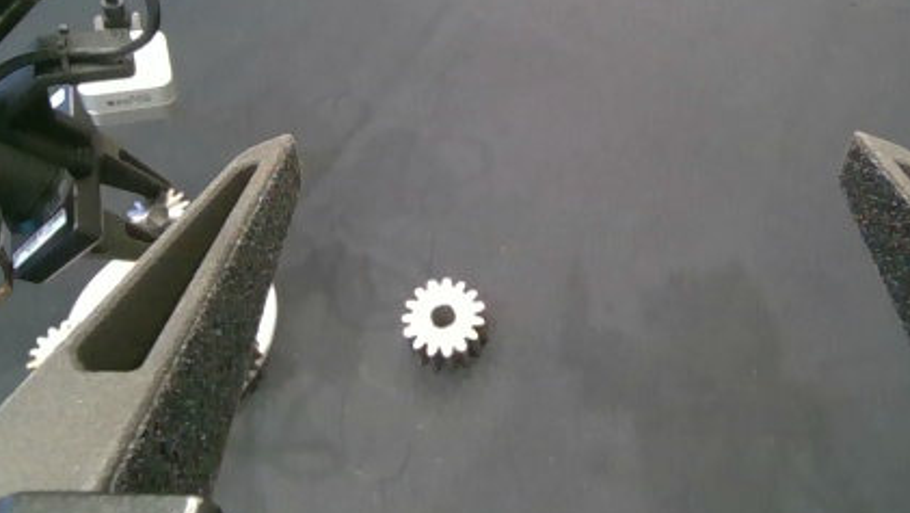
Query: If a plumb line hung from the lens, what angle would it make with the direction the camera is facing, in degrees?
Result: 27 degrees
